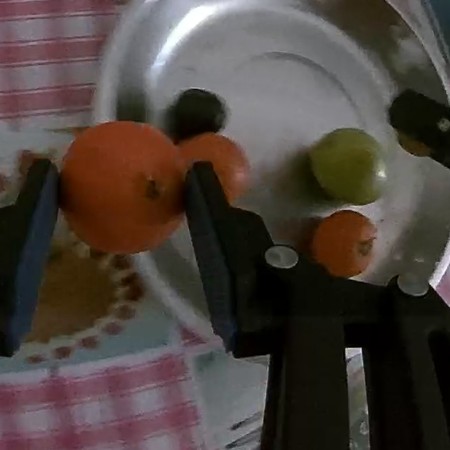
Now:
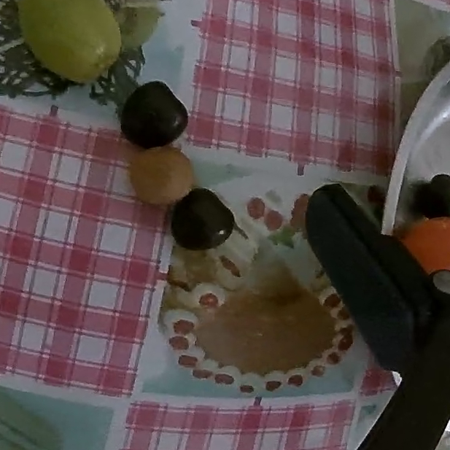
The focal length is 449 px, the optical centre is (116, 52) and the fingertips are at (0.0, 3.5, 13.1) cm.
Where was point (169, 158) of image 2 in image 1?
out of view
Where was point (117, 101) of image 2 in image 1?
out of view
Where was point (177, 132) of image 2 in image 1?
out of view
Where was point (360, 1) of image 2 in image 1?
out of view
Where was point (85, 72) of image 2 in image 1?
out of view
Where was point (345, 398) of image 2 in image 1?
[165, 353]
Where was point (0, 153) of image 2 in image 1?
out of view
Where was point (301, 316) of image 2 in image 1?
[66, 274]
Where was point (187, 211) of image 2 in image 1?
out of view
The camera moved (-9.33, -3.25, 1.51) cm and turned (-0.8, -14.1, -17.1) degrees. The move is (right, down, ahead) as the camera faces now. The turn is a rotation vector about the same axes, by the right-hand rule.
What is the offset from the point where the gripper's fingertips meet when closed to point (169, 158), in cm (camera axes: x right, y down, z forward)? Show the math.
Same point in image 1: out of view, so can't triangulate
Estimated depth ≈ 17.8 cm
Right of the camera = (x - centre x) * depth / focal length = (169 - 116) * 17.8 / 449 = 2.1 cm
Down from the camera = (y - centre y) * depth / focal length = (158 - 52) * 17.8 / 449 = 4.2 cm
From the fingertips = (right, down, depth) - fingertips = (2.1, 4.2, 17.8) - (0.0, 3.5, 13.1) = (2.1, 0.7, 4.7) cm
If I closed now, would that point be between the fingertips? no
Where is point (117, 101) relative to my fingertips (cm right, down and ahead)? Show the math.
Same point in image 1: out of view, so can't triangulate
Estimated depth ≈ 20.7 cm
Right of the camera = (x - centre x) * depth / focal length = (117 - 116) * 20.7 / 449 = 0.0 cm
Down from the camera = (y - centre y) * depth / focal length = (101 - 52) * 20.7 / 449 = 2.3 cm
From the fingertips = (right, down, depth) - fingertips = (0.0, 2.3, 20.7) - (0.0, 3.5, 13.1) = (0.0, -1.2, 7.6) cm
If I closed now, would that point be between the fingertips? no
